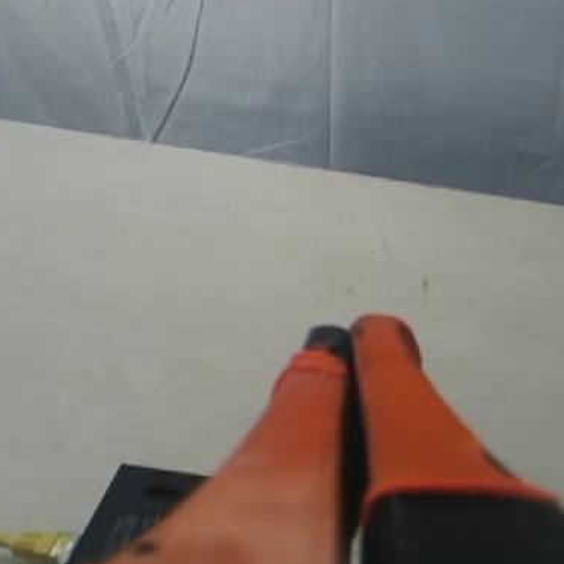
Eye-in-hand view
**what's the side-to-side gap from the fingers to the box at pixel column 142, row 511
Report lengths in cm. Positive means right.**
-9.2

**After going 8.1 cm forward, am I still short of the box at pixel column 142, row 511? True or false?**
True.

